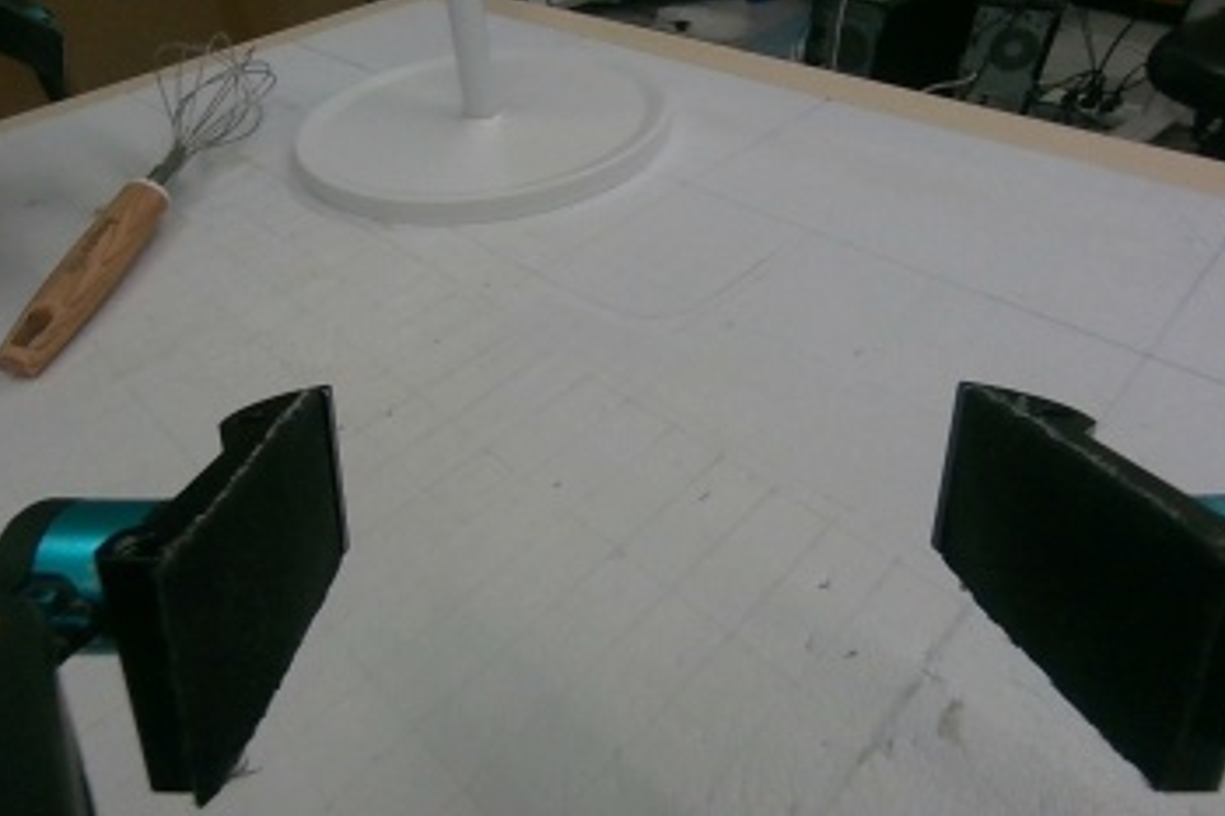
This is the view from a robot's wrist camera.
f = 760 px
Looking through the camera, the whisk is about 541 mm away.
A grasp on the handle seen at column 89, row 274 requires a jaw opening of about 24 mm.
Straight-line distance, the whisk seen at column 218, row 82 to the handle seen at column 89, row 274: 279 mm.
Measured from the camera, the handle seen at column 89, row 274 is 325 mm away.
